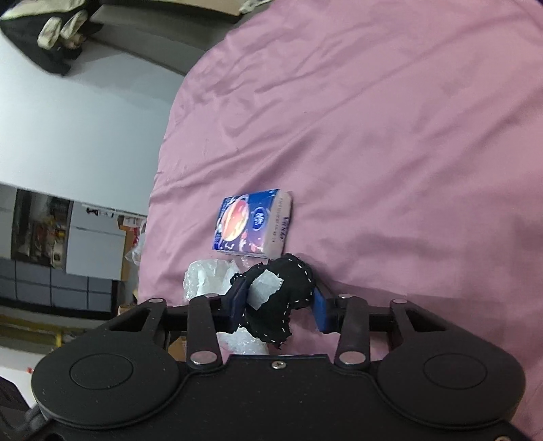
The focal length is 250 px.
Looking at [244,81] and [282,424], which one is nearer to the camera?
[282,424]

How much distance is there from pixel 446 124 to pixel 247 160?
7.12 inches

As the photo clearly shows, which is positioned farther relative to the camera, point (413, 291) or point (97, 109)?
point (97, 109)

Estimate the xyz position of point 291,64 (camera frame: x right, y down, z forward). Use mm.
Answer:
(12, -161, 219)

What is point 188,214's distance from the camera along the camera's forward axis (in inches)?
12.71

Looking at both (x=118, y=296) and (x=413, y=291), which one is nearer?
(x=413, y=291)

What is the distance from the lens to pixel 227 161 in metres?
0.269

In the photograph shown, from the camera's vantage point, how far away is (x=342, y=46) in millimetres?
171

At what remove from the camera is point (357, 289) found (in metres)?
0.134

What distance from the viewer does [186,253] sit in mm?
302

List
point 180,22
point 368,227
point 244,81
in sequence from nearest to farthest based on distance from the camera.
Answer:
point 368,227 < point 244,81 < point 180,22

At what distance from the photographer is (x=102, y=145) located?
3.435ft

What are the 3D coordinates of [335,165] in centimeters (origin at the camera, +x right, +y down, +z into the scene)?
(3.6, -3.9, 16.0)

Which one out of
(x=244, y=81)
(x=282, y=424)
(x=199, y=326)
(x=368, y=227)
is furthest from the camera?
(x=244, y=81)

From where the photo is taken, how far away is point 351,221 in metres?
0.146

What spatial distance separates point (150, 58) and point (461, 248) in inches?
63.95

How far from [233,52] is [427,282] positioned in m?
0.388

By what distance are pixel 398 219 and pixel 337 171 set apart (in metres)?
0.053

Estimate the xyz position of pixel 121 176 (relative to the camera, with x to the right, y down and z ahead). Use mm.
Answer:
(-848, -255, 1151)

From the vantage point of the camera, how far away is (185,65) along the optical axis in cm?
118.3

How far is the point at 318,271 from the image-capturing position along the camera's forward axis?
15.6cm

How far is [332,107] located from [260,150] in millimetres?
83

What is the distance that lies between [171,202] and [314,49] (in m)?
0.308
